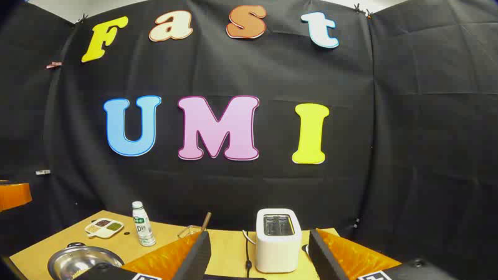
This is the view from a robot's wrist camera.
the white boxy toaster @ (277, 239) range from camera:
46.5 cm
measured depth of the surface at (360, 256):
8.3 cm
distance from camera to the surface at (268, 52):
92.1 cm
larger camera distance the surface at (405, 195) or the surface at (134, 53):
The surface at (134, 53)
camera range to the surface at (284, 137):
93.3 cm
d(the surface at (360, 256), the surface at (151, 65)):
110.4 cm
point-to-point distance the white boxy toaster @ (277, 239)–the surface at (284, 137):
57.0 cm
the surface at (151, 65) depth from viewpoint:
88.1 cm
